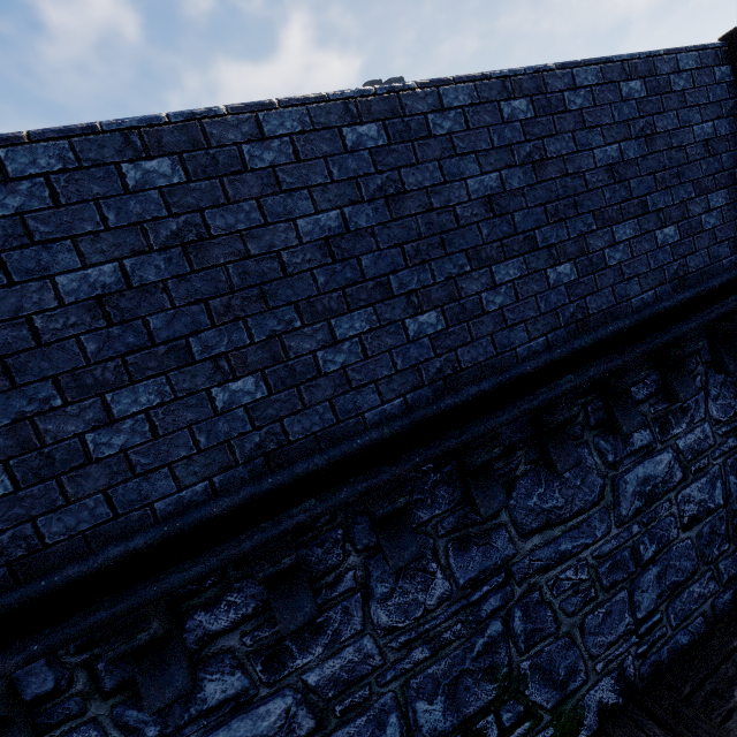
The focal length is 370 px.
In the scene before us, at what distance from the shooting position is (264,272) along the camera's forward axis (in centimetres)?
256

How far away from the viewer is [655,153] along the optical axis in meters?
3.81

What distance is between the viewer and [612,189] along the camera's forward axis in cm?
362

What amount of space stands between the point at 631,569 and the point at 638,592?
1.06 feet

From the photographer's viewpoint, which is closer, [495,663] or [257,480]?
[257,480]

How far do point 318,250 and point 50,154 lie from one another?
1646mm

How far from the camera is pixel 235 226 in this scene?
2.50m

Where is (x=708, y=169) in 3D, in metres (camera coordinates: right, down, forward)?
(3.77, -2.20, 4.08)

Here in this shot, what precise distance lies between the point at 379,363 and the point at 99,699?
10.5 feet

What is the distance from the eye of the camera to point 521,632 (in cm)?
390

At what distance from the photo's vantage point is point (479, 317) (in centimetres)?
313

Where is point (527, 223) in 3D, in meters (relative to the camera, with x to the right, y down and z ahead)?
(1.43, -1.29, 3.29)

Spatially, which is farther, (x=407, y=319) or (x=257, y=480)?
(x=407, y=319)

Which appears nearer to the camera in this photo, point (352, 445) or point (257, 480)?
point (257, 480)

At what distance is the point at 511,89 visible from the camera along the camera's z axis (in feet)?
10.6

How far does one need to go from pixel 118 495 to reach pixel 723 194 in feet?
21.3

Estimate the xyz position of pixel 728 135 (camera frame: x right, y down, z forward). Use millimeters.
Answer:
(4093, -2652, 4191)

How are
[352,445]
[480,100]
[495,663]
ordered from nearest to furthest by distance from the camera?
[352,445] < [480,100] < [495,663]

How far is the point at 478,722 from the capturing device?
374cm

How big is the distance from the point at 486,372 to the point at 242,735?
11.8ft

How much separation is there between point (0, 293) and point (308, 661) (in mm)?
3520

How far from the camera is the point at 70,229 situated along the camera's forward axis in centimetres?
221

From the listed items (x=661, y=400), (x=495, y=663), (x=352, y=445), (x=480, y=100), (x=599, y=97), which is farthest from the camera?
(x=661, y=400)
